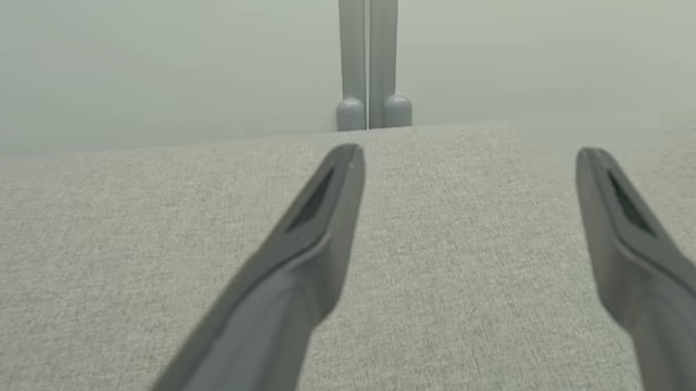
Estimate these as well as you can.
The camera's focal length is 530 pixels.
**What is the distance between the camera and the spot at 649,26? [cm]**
~73.9 centimeters

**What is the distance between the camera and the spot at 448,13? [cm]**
~69.3 centimeters

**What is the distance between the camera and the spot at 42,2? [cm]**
~63.5 centimeters

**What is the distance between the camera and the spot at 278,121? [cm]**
~76.1 centimeters

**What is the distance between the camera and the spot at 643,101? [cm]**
~82.3 centimeters

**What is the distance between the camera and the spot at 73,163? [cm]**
~40.7 centimeters

